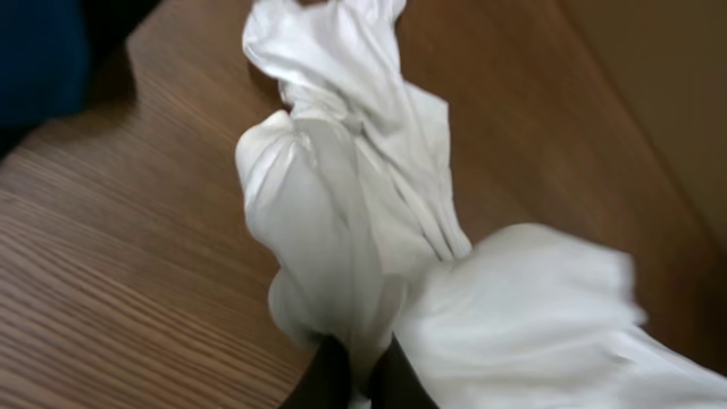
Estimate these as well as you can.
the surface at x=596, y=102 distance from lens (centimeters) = 48.7
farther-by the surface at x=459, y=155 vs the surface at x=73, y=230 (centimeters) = 14.4
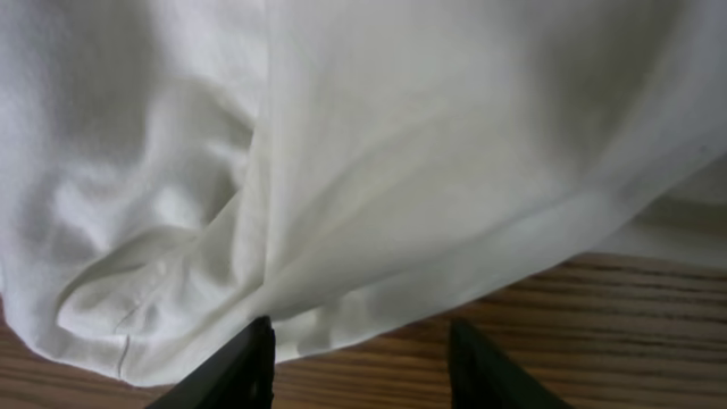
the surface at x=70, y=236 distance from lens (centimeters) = 9.1
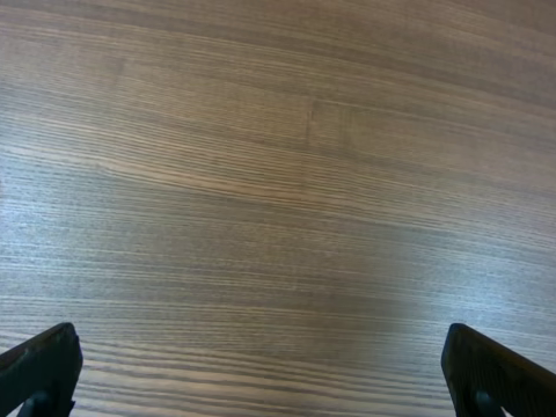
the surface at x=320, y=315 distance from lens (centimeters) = 30.2
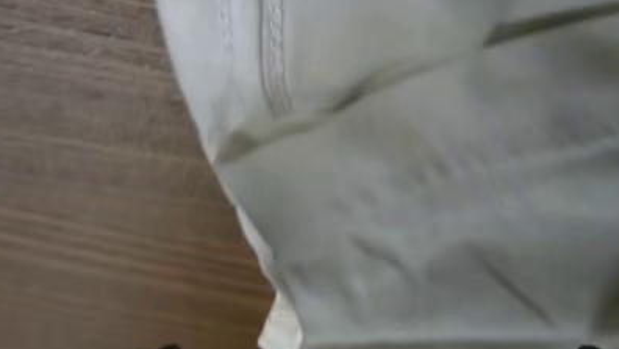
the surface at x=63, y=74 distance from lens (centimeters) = 10.9
